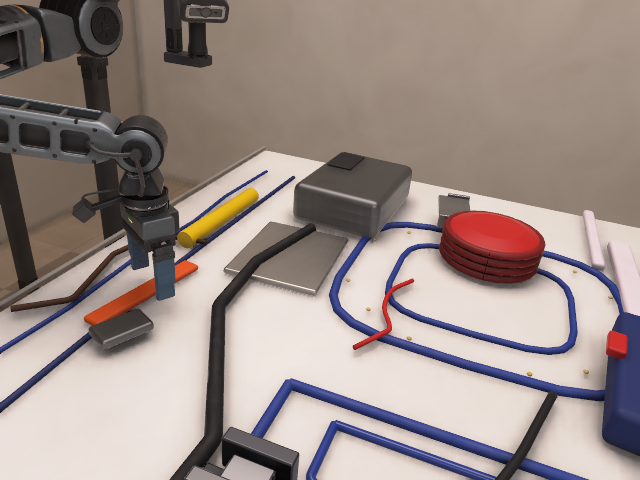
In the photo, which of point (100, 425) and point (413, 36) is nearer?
point (100, 425)

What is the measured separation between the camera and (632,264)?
3.453 ft

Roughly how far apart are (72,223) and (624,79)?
2.599m

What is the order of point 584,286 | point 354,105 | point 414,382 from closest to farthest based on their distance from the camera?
1. point 414,382
2. point 584,286
3. point 354,105

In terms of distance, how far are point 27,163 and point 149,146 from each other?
2.029 meters

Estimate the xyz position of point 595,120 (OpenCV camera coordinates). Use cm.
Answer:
(118.4, -51.3, 222.1)

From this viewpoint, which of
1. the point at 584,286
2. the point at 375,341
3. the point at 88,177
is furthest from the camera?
the point at 88,177

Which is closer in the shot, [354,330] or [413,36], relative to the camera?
[354,330]

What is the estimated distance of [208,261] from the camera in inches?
38.31

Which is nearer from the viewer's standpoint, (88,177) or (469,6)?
(469,6)

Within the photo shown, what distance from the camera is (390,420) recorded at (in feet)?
2.160

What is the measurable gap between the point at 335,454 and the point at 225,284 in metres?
0.391

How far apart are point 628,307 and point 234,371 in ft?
2.273

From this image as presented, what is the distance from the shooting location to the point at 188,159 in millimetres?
3081

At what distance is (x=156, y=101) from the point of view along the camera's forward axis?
299.0 cm

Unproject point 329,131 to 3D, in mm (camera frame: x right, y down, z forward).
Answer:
(49, -563, 2682)

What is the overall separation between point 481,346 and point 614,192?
187.6 cm

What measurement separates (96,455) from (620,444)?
63.2 cm

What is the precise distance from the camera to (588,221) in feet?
4.063

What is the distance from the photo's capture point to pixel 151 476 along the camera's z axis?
569mm

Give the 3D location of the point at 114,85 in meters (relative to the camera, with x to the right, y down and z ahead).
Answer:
(-1.108, -0.833, 2.787)

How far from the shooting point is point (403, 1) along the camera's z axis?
2296 millimetres

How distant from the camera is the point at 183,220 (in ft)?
3.648
